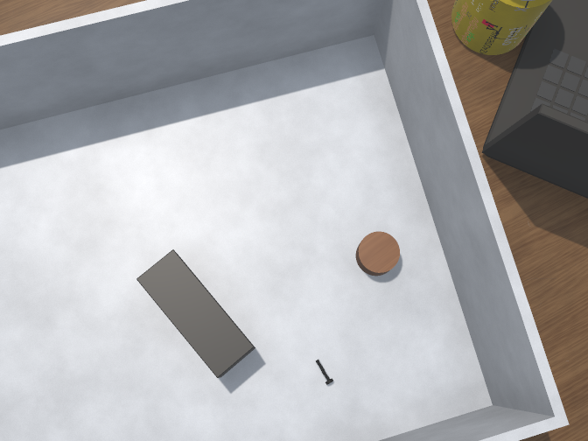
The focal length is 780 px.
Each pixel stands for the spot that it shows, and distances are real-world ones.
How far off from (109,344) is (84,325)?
29 millimetres

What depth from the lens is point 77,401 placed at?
72.1 centimetres

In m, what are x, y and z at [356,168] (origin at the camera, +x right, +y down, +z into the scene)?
(0.062, -0.051, 0.767)

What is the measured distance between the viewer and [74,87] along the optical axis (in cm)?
71.8

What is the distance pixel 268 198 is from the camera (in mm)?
759

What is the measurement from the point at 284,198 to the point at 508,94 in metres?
0.25

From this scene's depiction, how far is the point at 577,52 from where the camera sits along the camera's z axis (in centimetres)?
78.5

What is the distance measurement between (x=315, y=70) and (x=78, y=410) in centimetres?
39.7

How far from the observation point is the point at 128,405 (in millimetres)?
721

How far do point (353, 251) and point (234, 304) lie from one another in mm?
124

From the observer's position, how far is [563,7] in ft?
2.60

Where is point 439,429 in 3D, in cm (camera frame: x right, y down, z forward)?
(12.7, 18.2, 67.6)

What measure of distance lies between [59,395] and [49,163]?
22.0 centimetres

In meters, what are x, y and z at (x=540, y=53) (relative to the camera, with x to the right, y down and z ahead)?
(0.250, -0.169, 0.784)

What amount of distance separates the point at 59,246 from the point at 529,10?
485 mm

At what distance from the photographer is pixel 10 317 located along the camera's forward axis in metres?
0.73

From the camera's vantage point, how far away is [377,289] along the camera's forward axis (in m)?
0.74

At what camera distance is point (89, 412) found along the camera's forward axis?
71.9cm
